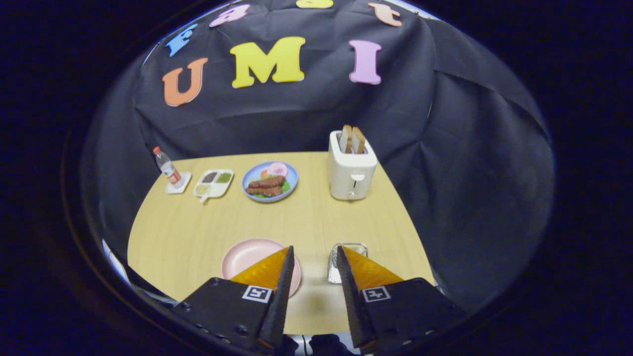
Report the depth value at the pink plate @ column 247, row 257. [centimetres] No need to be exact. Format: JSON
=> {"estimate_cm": 33}
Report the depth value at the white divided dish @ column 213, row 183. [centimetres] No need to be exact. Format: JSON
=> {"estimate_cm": 51}
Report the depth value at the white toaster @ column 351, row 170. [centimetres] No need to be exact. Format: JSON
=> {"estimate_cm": 41}
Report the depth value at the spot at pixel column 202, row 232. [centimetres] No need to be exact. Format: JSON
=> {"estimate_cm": 36}
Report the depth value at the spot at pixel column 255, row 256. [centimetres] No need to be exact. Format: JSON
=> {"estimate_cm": 34}
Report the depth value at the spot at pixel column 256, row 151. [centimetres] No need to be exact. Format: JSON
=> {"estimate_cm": 76}
